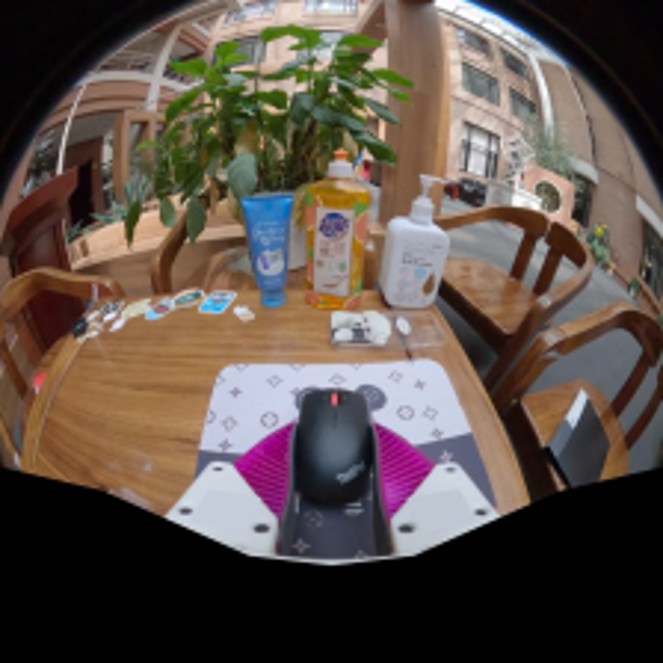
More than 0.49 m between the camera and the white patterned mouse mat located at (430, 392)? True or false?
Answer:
False
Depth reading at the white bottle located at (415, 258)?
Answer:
Roughly 0.330 m
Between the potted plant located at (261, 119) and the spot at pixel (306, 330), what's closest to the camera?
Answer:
The spot at pixel (306, 330)
